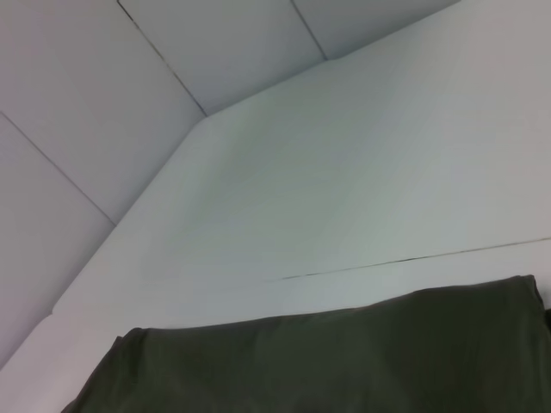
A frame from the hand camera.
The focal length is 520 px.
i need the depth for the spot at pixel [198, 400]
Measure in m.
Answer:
0.493 m or so.
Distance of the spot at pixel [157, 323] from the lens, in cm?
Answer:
Its depth is about 66.1 cm.
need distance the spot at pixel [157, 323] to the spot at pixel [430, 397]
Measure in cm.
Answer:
approx 41.7 cm
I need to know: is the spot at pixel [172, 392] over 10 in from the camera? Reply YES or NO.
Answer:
YES
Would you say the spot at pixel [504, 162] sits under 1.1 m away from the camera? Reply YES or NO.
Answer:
YES
